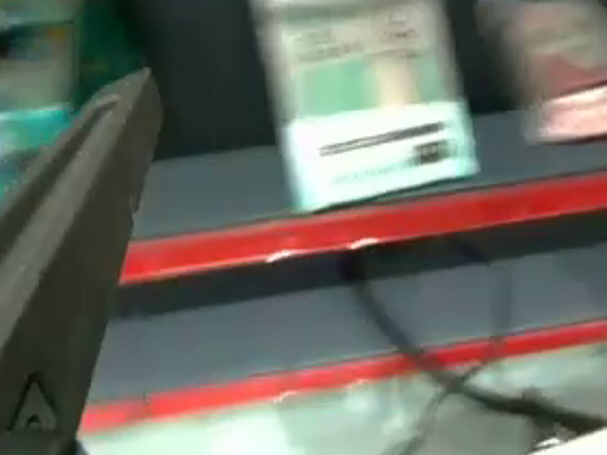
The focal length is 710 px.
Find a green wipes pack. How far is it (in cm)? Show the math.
Pixel: (350, 18)
Edge pixels: (275, 89), (450, 49)
Apparent size = sqrt((450 - 275)**2 + (89 - 49)**2) = 180 px
Physical size ~ 18.3 cm
Depth = focal length * physical size / apparent size = 710 * 18.3 / 180 = 72.2 cm
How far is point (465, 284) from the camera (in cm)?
108.1
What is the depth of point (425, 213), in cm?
73.1
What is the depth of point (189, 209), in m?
0.726
